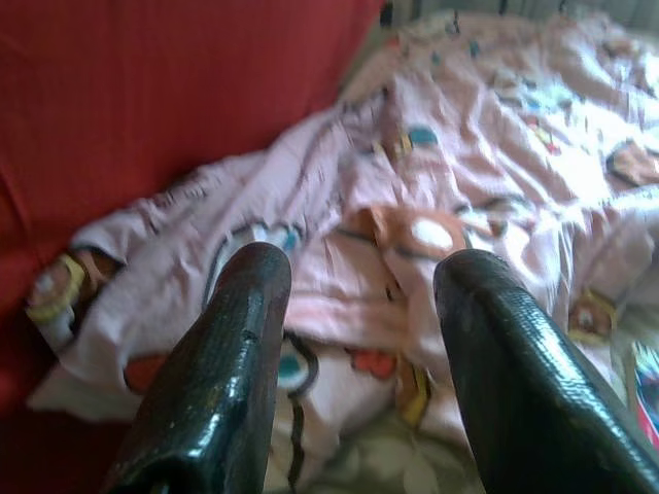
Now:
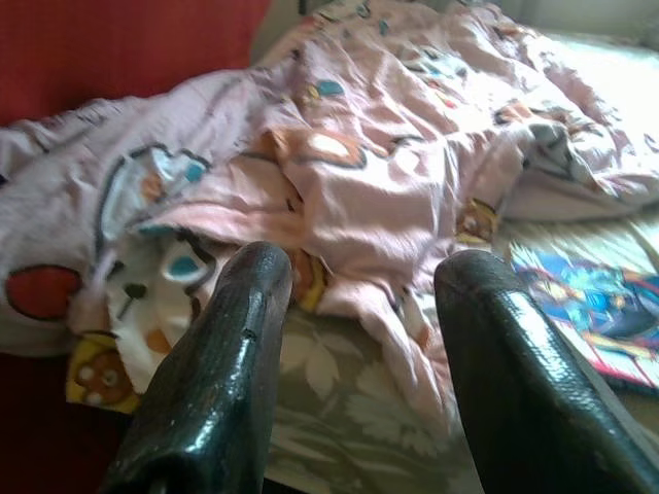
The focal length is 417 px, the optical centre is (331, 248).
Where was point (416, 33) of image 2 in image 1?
[511, 54]
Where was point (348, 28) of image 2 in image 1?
[437, 51]
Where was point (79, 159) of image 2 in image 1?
[187, 239]
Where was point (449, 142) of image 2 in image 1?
[564, 225]
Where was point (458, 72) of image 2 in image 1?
[561, 103]
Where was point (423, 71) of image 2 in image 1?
[521, 104]
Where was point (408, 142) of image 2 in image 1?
[510, 205]
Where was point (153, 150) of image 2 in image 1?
[253, 227]
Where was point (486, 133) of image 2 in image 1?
[607, 211]
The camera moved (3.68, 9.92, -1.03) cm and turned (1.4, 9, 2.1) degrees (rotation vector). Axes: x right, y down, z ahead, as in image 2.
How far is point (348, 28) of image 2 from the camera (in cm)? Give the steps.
In image 1: (437, 51)
Lens distortion: small
With the camera's turn undone = (437, 51) rotated by (-1.4, -9, -2.1) degrees = (362, 66)
Shift in y = 66 - 28 = 38 px
Pixels from centre = 66 - 248 = -182 px
Depth = (focal length * move down - pixels from centre * move ahead) / shift = (417 * 9.92 - (-182) * (-1.03)) / 38 = (4136.64 - 187.46) / 38 = 3949.18 / 38 = 103.9 cm
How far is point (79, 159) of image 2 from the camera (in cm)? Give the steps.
In image 1: (187, 239)
Lens distortion: small
With the camera's turn undone = (187, 239) rotated by (-1.4, -9, -2.1) degrees = (109, 256)
Shift in y = 256 - 159 = 97 px
Pixels from centre = 256 - 248 = 8 px
Depth = (focal length * move down - pixels from centre * move ahead) / shift = (417 * 9.92 - 8 * (-1.03)) / 97 = (4136.64 - (-8.24)) / 97 = 4144.88 / 97 = 42.7 cm
